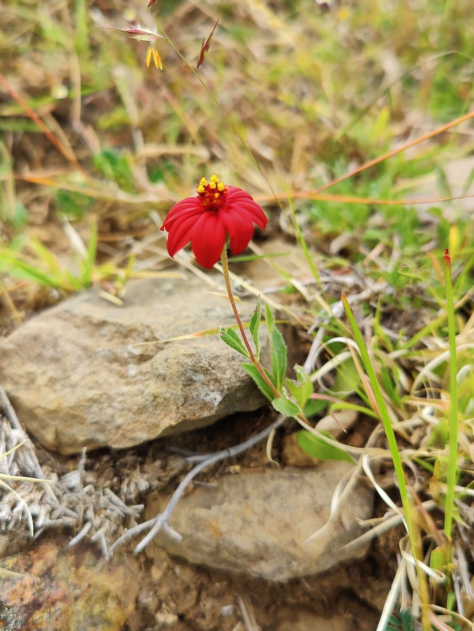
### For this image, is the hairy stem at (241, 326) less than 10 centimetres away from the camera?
No

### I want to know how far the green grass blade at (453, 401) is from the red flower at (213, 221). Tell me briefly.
Just about 8.0 centimetres.

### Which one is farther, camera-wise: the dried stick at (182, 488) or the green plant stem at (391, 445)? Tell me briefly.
The more distant is the dried stick.

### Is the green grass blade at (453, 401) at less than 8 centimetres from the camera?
No

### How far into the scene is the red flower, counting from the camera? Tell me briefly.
16.0 centimetres.

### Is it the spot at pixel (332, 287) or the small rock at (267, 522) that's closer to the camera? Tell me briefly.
That's the small rock at (267, 522).

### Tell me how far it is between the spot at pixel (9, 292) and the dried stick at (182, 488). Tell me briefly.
They're about 12.0 centimetres apart.

